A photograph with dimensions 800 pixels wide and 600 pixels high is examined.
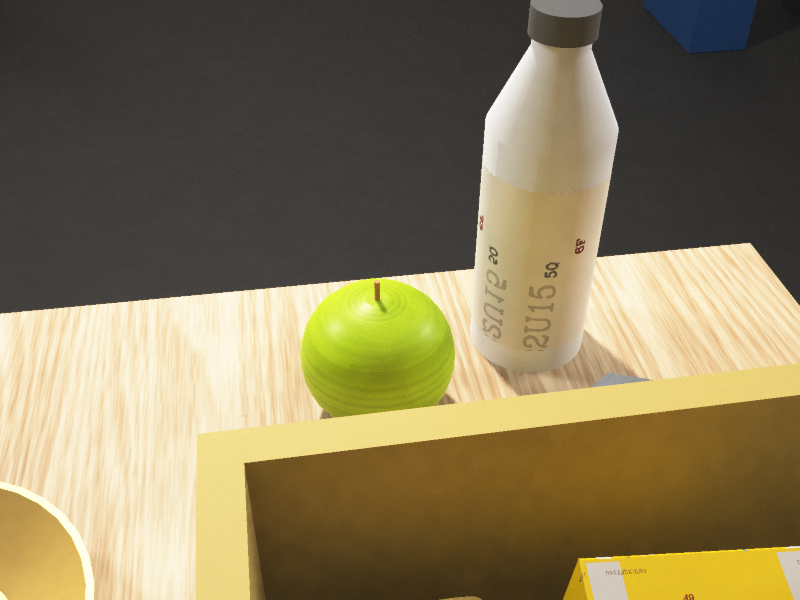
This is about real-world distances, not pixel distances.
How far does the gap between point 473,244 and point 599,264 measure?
107.3 cm

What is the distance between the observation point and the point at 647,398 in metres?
0.290

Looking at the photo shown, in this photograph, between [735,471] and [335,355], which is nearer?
[735,471]

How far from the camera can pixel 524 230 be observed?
41.8 centimetres

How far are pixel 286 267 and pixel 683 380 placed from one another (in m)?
1.298

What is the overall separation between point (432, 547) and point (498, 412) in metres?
0.059

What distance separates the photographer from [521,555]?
0.322 m

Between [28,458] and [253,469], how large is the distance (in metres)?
0.203

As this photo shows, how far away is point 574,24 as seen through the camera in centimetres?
36.9

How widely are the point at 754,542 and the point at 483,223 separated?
185mm

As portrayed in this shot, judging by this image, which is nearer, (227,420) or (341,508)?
(341,508)

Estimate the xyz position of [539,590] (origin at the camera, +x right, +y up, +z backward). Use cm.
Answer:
(5.2, -10.9, -33.9)

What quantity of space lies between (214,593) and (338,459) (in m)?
0.057

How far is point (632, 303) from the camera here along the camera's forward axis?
20.31 inches

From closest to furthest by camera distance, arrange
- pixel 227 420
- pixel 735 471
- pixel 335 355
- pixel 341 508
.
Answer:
pixel 341 508, pixel 735 471, pixel 335 355, pixel 227 420

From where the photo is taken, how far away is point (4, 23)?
237.0cm

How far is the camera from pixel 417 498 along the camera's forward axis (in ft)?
0.958

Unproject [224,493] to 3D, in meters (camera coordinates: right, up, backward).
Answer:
(-0.050, -0.055, -0.259)

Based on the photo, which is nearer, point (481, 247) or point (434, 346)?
point (434, 346)

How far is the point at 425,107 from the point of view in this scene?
201.8 cm

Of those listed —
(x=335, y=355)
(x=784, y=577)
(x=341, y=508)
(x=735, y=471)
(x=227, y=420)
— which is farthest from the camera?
(x=227, y=420)

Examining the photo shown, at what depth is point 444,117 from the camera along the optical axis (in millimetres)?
1982

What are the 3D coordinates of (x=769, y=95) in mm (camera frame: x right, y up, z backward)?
(846, 468, -2073)
